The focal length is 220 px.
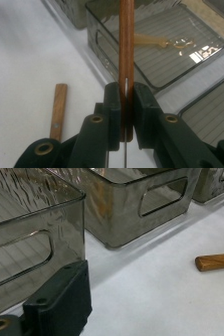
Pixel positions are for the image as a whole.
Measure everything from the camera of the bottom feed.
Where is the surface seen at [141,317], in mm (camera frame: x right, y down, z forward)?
(25, 55, 181)

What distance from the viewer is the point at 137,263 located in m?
0.228

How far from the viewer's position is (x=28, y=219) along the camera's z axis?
0.147 m

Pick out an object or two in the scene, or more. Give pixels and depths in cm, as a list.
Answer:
- bins (138, 192): 20.7 cm

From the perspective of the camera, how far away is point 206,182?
30.9cm

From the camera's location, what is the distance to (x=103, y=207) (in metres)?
0.214

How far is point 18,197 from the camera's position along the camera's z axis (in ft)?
0.932

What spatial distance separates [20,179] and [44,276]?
126 millimetres

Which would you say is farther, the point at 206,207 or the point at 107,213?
the point at 206,207

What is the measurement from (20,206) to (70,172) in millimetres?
92

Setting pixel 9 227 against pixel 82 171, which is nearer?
pixel 9 227

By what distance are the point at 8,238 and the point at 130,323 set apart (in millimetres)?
107

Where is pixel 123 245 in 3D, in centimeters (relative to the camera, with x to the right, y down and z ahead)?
(1.3, -0.7, 24.7)

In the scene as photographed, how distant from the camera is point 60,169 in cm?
24.6

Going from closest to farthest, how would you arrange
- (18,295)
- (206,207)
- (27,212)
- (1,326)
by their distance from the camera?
(1,326)
(18,295)
(27,212)
(206,207)

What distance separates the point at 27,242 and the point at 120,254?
93mm

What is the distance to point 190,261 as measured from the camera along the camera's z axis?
235 mm

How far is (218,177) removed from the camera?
0.314m
